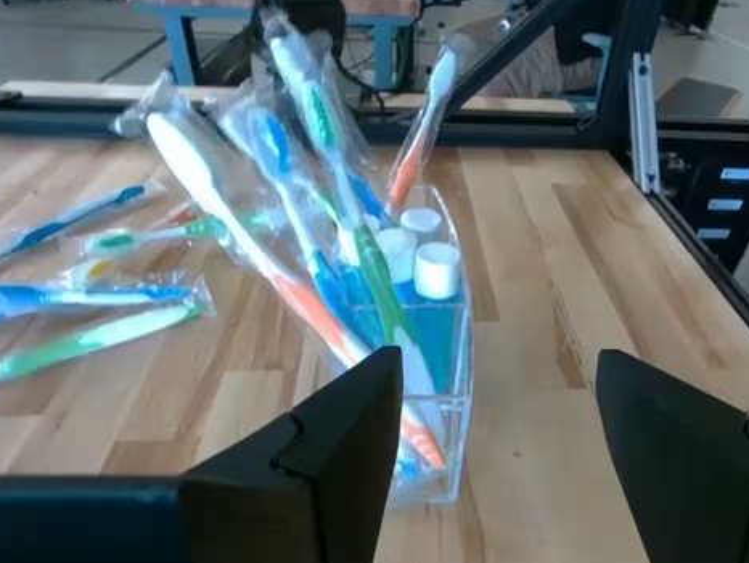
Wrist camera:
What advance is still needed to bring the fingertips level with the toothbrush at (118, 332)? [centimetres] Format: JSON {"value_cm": 20}
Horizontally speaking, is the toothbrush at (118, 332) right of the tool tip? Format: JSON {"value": false}
